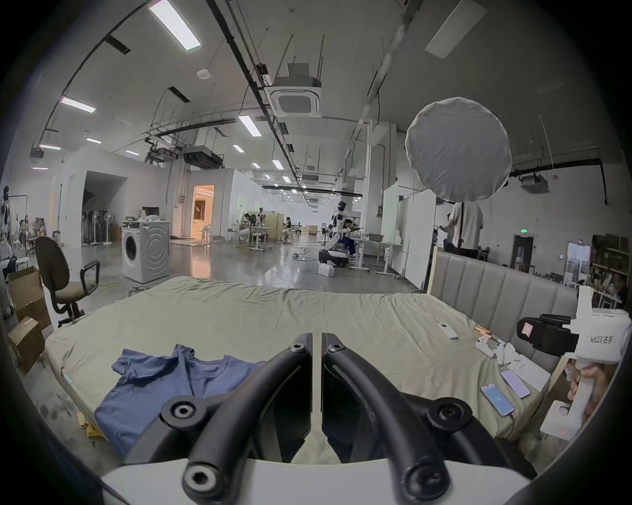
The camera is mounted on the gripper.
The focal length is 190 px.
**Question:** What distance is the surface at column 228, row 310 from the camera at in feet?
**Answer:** 2.7

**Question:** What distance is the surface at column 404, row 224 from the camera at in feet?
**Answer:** 12.8

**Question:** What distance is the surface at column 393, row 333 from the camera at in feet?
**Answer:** 2.4

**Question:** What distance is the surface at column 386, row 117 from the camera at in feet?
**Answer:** 16.6

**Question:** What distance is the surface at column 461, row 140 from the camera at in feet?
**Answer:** 2.9

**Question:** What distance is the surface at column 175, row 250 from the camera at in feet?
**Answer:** 14.1

